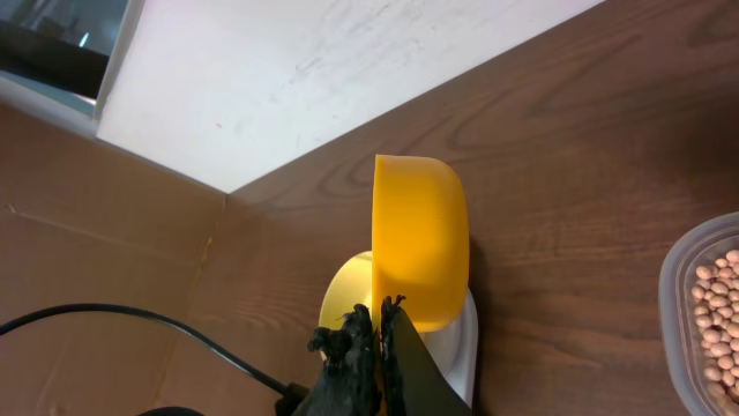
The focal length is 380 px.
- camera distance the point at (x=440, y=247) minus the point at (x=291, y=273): -526 mm
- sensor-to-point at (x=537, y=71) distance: 408 mm
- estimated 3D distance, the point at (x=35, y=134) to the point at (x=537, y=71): 1027 mm
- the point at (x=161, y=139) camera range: 857 mm
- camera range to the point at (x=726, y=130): 260 mm
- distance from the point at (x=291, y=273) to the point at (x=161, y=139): 490 mm
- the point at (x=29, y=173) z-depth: 818 mm
